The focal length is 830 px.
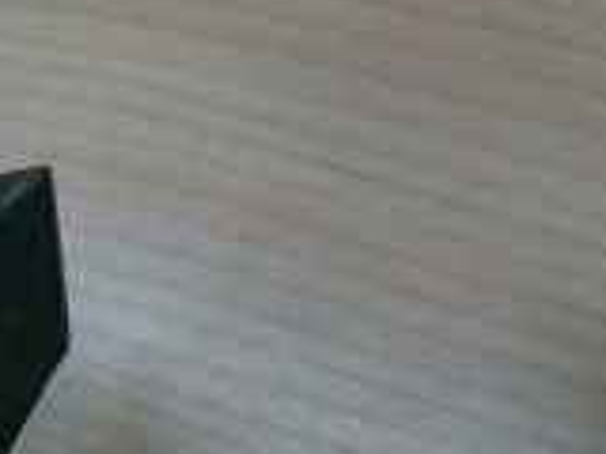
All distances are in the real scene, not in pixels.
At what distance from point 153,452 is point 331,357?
28mm

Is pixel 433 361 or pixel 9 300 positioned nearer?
pixel 9 300

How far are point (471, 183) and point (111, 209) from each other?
0.189 feet

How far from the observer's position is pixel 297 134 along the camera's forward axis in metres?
0.137

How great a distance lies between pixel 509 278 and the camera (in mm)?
125

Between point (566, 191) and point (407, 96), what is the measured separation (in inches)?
1.22

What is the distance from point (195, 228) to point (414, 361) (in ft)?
0.129

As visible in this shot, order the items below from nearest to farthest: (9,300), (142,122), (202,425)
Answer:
(9,300) → (202,425) → (142,122)

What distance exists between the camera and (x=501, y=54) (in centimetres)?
14.3

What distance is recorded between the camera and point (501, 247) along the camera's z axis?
128 millimetres

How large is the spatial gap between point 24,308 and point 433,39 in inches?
3.51

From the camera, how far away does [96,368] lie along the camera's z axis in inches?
4.78

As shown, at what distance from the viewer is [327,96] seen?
140 millimetres

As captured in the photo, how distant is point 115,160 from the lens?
5.36 inches

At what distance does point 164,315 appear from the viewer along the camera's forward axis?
12.4 cm

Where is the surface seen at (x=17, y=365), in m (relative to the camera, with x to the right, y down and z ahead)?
(-0.028, 0.014, 0.085)

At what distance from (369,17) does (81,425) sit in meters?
0.084

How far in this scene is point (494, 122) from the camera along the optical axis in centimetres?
13.7

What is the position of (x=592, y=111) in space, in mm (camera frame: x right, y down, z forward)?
(50, -20, 138)

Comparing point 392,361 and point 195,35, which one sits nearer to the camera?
point 392,361

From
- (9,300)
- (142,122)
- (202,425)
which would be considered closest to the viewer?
(9,300)

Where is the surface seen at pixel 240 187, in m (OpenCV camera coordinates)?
(-0.010, -0.007, 0.133)

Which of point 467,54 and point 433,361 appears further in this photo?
point 467,54
